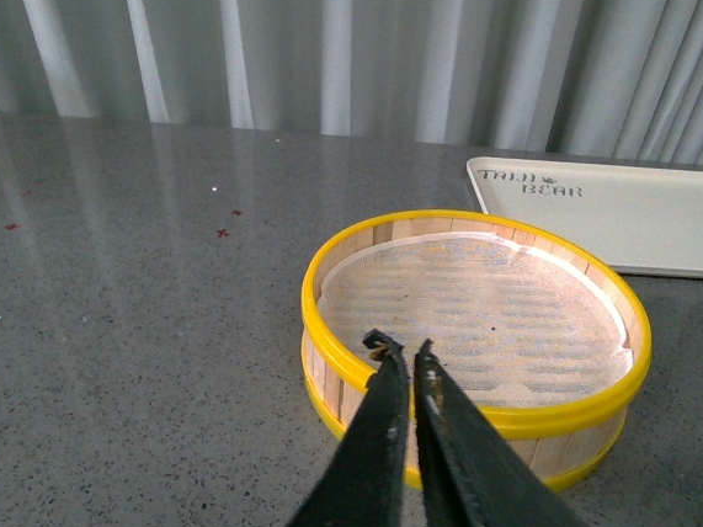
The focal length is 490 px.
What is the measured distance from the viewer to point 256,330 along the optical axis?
0.374 m

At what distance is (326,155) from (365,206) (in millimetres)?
168

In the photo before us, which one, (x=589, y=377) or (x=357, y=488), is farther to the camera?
(x=589, y=377)

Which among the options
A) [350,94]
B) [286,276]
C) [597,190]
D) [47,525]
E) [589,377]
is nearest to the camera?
[47,525]

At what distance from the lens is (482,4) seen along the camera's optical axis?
2.150 ft

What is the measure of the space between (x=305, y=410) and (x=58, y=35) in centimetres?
73.1

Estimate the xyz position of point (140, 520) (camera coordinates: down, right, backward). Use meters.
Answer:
(0.130, -0.106, -0.247)

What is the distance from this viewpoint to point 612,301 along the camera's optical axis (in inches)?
13.08

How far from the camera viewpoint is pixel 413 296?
14.54 inches

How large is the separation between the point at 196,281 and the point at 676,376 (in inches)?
15.09

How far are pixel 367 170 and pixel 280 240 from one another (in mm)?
220

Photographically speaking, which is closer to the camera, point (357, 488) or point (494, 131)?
point (357, 488)

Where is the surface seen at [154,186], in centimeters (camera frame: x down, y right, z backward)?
(-9.2, -23.5, -58.7)

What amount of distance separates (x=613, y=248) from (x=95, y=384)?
487 millimetres

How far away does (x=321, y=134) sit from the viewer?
0.775 metres

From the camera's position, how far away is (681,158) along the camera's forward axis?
733 mm

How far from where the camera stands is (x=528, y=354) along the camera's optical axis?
12.68 inches

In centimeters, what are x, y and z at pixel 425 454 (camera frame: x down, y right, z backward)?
(3.1, 1.2, -8.0)

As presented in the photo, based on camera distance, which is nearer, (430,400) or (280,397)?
(430,400)

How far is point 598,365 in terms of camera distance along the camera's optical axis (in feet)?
1.031

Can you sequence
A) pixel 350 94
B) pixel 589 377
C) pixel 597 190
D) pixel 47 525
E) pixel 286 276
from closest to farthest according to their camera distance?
pixel 47 525, pixel 589 377, pixel 286 276, pixel 597 190, pixel 350 94

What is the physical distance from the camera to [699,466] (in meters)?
0.286

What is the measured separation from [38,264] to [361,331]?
1.013 feet
